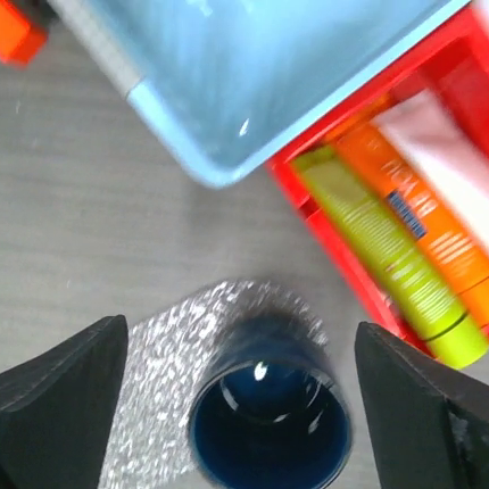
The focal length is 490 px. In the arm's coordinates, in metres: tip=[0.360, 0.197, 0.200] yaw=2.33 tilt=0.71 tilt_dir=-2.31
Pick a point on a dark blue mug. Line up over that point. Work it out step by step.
Dark blue mug: at (270, 421)
Where the gripper would land: (260, 250)
Offset right in the image ~ 0.007 m
Offset up in the image ~ -0.118 m
Image right, in the arm's axes = (cos(yaw), sin(yaw)) = (cos(2.33), sin(2.33)) = (-0.688, 0.725)
Image up, in the arm's axes = (-sin(yaw), cos(yaw)) = (-0.725, -0.688)
Move = offset right * image right + offset up * image up = 0.007 * (-0.688, 0.725) + (-0.118) * (-0.725, -0.688) = (0.081, 0.086) m
Goal = tip + move = (0.360, 0.197) + (0.081, 0.086) = (0.441, 0.283) m
Distance to move = sqrt(0.081**2 + 0.086**2) = 0.118 m
Lined up already (within 0.02 m)? 0.118 >= 0.02, so no
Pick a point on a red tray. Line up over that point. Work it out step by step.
Red tray: at (456, 65)
Where the gripper would land: (260, 250)
Offset right in the image ~ 0.102 m
Offset up in the image ~ 0.105 m
Image right, in the arm's axes = (cos(yaw), sin(yaw)) = (cos(2.33), sin(2.33)) = (-0.688, 0.725)
Image up, in the arm's axes = (-sin(yaw), cos(yaw)) = (-0.725, -0.688)
Move = offset right * image right + offset up * image up = 0.102 * (-0.688, 0.725) + 0.105 * (-0.725, -0.688) = (-0.146, 0.002) m
Goal = tip + move = (0.360, 0.197) + (-0.146, 0.002) = (0.214, 0.199) m
Distance to move = sqrt((-0.146)**2 + 0.002**2) = 0.146 m
Lined up already (within 0.02 m)? 0.146 >= 0.02, so no
